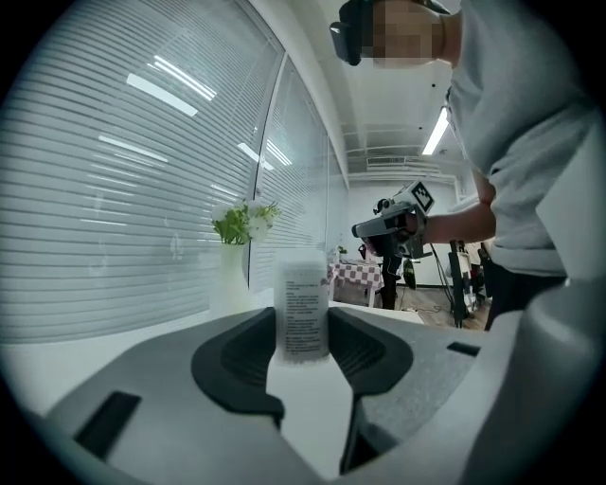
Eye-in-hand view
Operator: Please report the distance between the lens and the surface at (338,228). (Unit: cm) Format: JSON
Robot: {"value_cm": 234.0}
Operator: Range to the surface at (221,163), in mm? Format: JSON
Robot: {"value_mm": 397}
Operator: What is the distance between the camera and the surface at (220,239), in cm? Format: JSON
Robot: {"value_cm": 42.8}
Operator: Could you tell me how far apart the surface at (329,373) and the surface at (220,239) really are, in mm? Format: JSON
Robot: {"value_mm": 459}
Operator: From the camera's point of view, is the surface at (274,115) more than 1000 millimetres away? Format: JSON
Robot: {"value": false}
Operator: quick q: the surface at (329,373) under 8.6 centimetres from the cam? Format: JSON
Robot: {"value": false}
